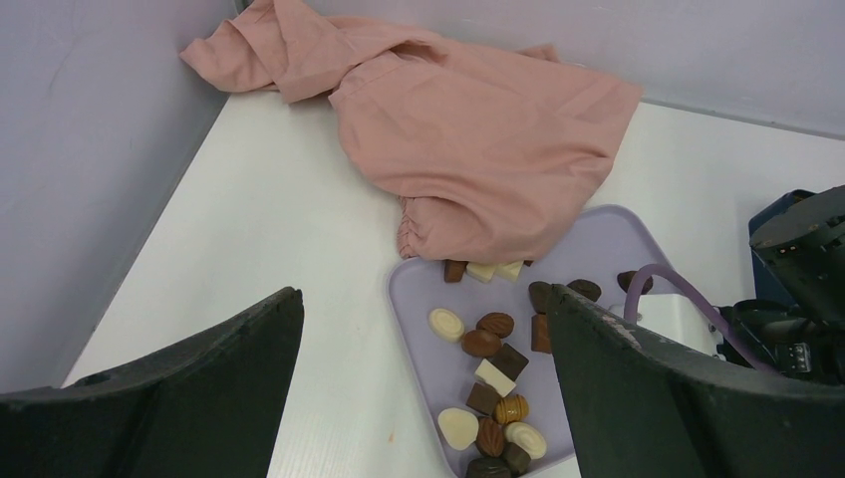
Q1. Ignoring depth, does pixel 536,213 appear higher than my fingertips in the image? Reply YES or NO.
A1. YES

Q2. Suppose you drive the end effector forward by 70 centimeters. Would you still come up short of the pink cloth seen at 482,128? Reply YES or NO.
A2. NO

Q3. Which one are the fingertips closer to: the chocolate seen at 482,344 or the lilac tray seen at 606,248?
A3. The chocolate

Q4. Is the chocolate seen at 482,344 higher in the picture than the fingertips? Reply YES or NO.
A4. NO

